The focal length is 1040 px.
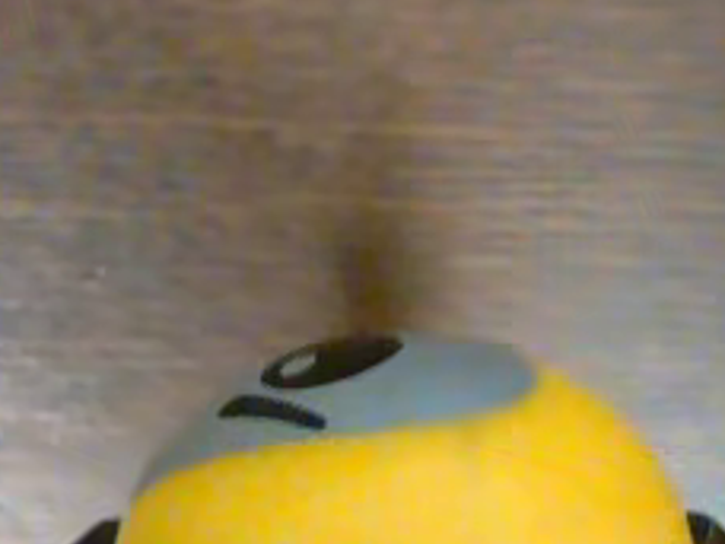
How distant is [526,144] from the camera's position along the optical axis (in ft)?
0.408

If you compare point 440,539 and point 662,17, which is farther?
point 662,17

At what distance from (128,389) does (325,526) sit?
0.216 feet

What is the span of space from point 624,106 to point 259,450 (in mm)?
66

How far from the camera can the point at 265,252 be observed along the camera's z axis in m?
0.131

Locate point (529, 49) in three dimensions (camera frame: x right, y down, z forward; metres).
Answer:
(0.020, -0.027, 0.121)

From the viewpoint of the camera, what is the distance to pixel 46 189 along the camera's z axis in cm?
12.9

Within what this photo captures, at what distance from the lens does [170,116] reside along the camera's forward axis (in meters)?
0.126

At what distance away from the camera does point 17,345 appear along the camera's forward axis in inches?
5.27

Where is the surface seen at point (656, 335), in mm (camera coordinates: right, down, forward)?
(38, 8, 131)

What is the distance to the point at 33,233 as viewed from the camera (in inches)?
5.13

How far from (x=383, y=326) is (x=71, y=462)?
45 mm

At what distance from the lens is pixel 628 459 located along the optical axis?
0.087 metres

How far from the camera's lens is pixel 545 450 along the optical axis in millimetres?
82

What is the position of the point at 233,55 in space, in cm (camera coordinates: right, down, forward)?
(-1.5, -2.6, 12.4)

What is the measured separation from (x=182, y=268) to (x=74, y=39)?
31mm

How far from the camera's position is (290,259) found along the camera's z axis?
0.429ft

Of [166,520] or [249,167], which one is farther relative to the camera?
[249,167]

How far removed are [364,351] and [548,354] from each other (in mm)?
46

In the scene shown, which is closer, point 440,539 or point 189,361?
point 440,539

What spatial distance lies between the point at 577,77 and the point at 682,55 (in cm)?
1.3
